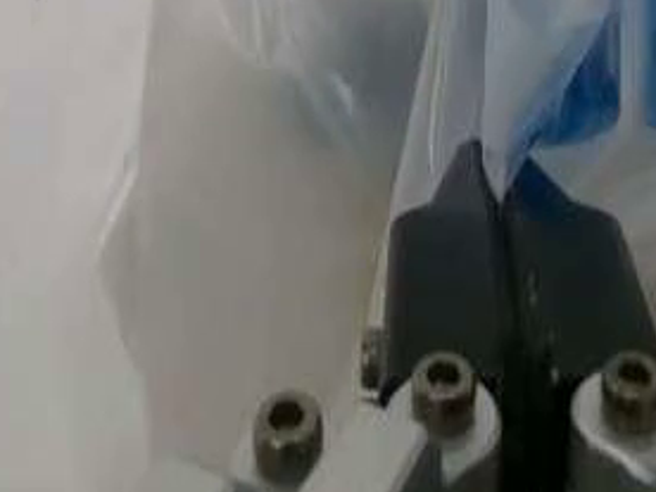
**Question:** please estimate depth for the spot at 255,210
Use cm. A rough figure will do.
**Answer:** Roughly 31 cm from the viewpoint.

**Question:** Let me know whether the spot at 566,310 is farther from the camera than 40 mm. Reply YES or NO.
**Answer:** YES

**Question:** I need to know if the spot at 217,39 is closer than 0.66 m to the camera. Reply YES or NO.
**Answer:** YES

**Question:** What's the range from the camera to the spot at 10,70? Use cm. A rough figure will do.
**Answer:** The spot at 10,70 sits about 29 cm away.

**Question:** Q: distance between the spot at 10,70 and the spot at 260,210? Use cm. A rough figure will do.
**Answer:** Somewhere around 10 cm.

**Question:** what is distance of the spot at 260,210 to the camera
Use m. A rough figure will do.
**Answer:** 0.31 m, roughly.

